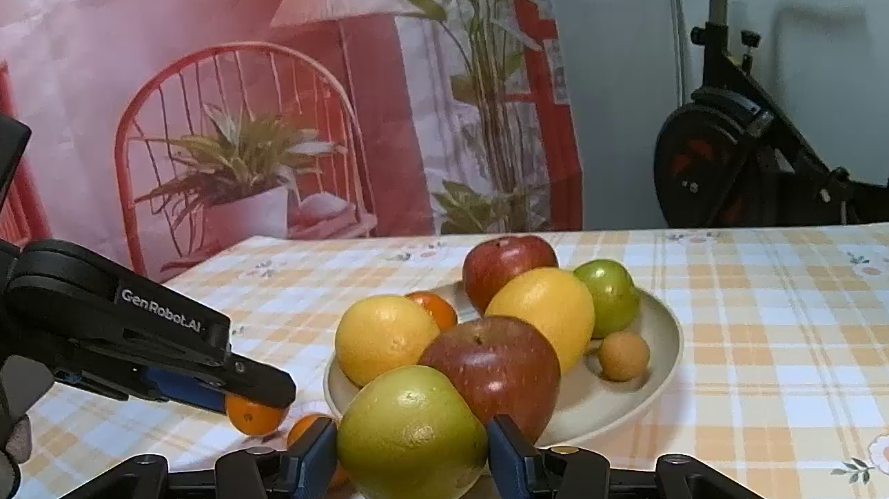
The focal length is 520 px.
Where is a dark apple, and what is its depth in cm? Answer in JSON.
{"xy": [503, 367], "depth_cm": 19.2}
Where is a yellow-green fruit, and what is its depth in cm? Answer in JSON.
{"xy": [411, 444], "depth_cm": 12.1}
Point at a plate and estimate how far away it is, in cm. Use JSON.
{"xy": [591, 407], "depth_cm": 23.9}
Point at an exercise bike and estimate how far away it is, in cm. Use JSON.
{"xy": [732, 162], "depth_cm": 106.4}
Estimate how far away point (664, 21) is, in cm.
133.7
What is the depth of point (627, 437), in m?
0.217
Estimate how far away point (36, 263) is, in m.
0.134
